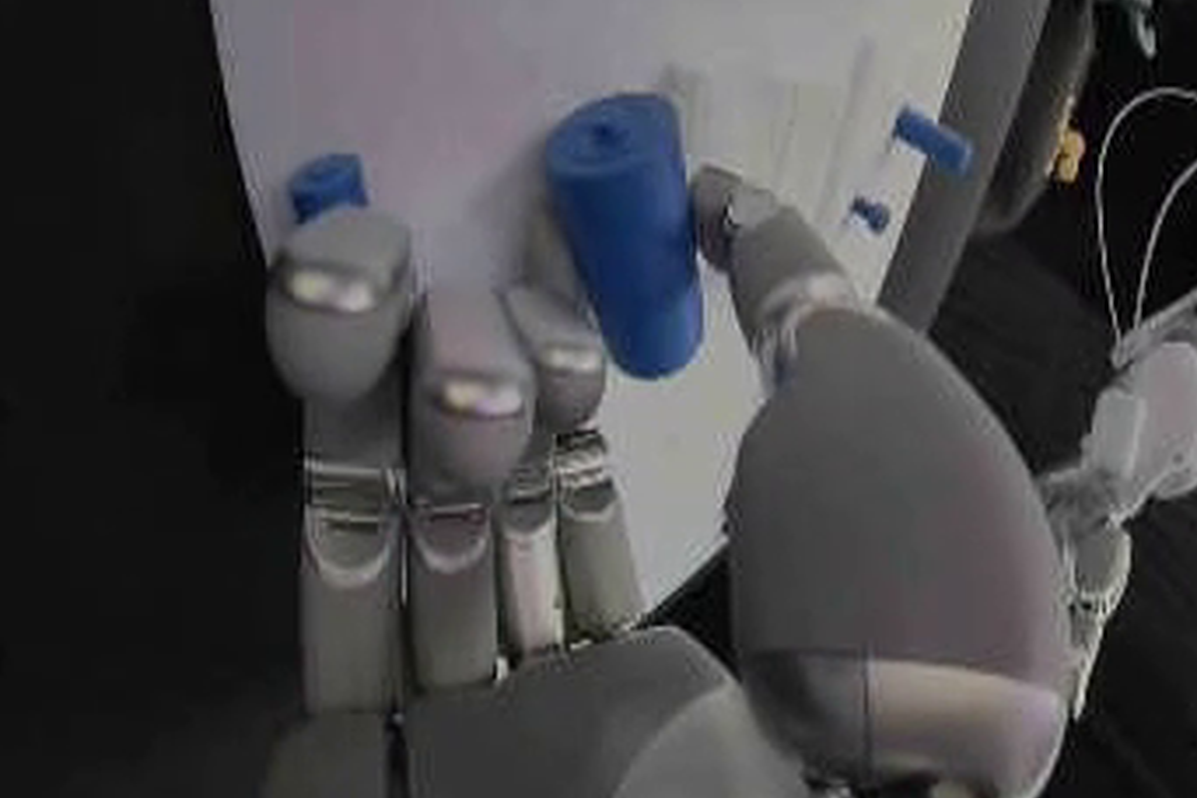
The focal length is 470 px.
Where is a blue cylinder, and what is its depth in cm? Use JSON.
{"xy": [614, 169], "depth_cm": 10.0}
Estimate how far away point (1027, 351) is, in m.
1.54
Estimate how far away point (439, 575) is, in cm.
8.2
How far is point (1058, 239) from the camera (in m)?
2.03
